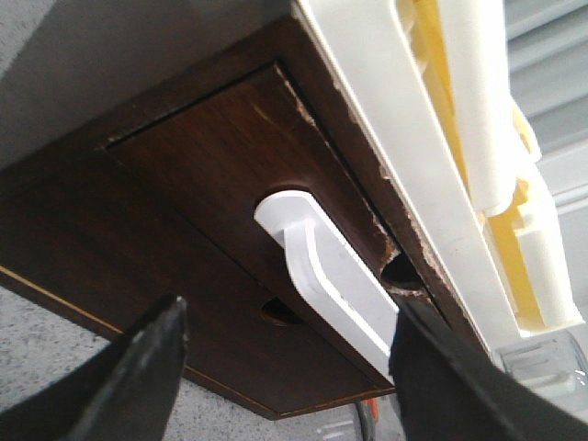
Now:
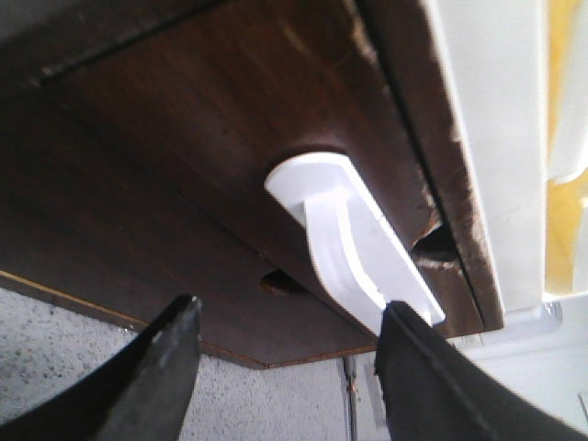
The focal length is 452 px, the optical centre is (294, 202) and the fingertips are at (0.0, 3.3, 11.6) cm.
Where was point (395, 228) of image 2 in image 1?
[360, 254]
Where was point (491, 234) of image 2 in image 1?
[447, 264]
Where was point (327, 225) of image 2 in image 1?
[299, 244]
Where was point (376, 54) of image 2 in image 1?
[314, 120]
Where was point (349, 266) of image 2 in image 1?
[314, 272]
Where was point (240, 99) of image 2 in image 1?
[231, 153]
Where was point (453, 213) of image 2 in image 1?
[402, 240]
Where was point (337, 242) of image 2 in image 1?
[305, 254]
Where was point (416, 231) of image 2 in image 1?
[380, 258]
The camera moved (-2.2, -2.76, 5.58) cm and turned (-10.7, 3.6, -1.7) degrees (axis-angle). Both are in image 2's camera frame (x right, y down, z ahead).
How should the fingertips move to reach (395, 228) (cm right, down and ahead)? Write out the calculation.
Same point in image 1: (360, 254)
Lens distortion: small
With the camera's turn undone = (360, 254) rotated by (10.7, -3.6, 1.7) degrees = (331, 171)
Parallax in x = 331 - 395 = -64 px
Pixels from centre = 331 - 294 = 37 px
Depth = (focal length * move right - pixels from centre * move ahead) / parallax = (452 * (-2.2) - 37 * 5.58) / (-64) = (-994.4 - 206.46) / (-64) = -1200.86 / (-64) = 18.8 cm
Right of the camera = (x - centre x) * depth / focal length = (395 - 294) * 18.8 / 452 = 4.2 cm
Down from the camera = (y - centre y) * depth / focal length = (228 - 202) * 18.8 / 452 = 1.1 cm
From the fingertips = (right, down, depth) - fingertips = (4.2, 1.1, 18.8) - (0.0, 3.3, 11.6) = (4.2, -2.2, 7.2) cm
Would the fingertips close on that exact spot? no
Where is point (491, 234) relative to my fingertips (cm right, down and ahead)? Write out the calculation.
Same point in image 1: (447, 264)
Lens distortion: small
With the camera's turn undone = (447, 264) rotated by (10.7, -3.6, 1.7) degrees = (414, 183)
Parallax in x = 414 - 491 = -77 px
Pixels from centre = 414 - 294 = 120 px
Depth = (focal length * move right - pixels from centre * move ahead) / parallax = (452 * (-2.2) - 120 * 5.58) / (-77) = (-994.4 - 669.6) / (-77) = -1664 / (-77) = 21.6 cm
Right of the camera = (x - centre x) * depth / focal length = (491 - 294) * 21.6 / 452 = 9.4 cm
Down from the camera = (y - centre y) * depth / focal length = (234 - 202) * 21.6 / 452 = 1.5 cm
From the fingertips = (right, down, depth) - fingertips = (9.4, 1.5, 21.6) - (0.0, 3.3, 11.6) = (9.4, -1.8, 10.0) cm
Would the fingertips close on that exact spot? no
